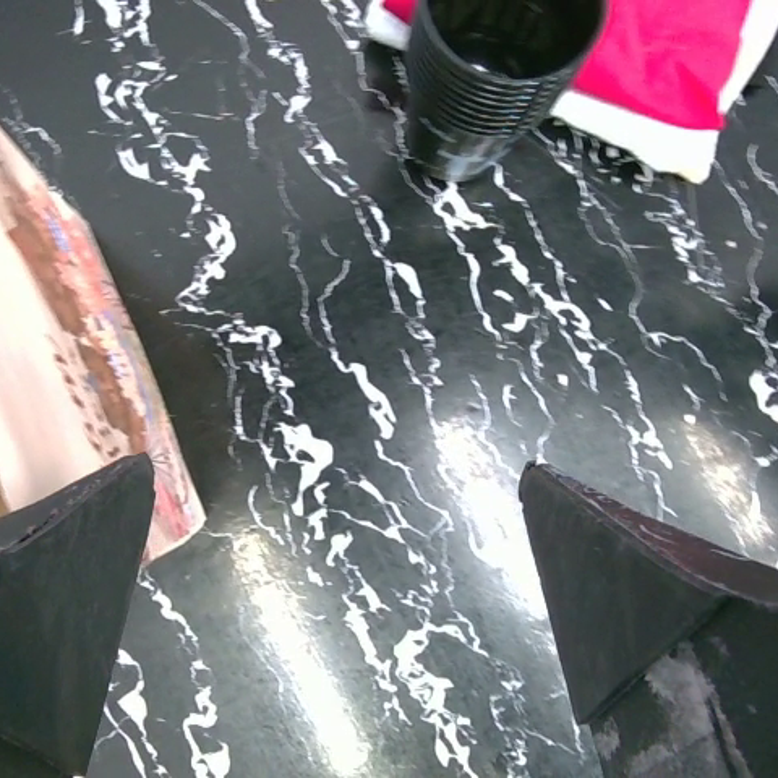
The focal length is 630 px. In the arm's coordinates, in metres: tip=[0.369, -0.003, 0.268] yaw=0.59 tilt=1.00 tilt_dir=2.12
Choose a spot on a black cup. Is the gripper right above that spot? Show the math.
Black cup: at (511, 41)
Where the gripper would land: (323, 476)
Error right in the picture ≈ 0.100 m
Error up in the picture ≈ 0.243 m
Picture right, in the arm's axes = (cos(yaw), sin(yaw)) = (cos(0.59), sin(0.59)) = (0.831, 0.556)
Picture up, in the arm's axes = (-sin(yaw), cos(yaw)) = (-0.556, 0.831)
Move = error right * picture right + error up * picture up = 0.100 * (0.831, 0.556) + 0.243 * (-0.556, 0.831) = (-0.052, 0.258) m
New position = tip + move = (0.369, -0.003) + (-0.052, 0.258) = (0.317, 0.255) m
Length of the move = sqrt((-0.052)^2 + 0.258^2) = 0.263 m
Lined up (within 0.02 m)? 0.263 >= 0.02, so no
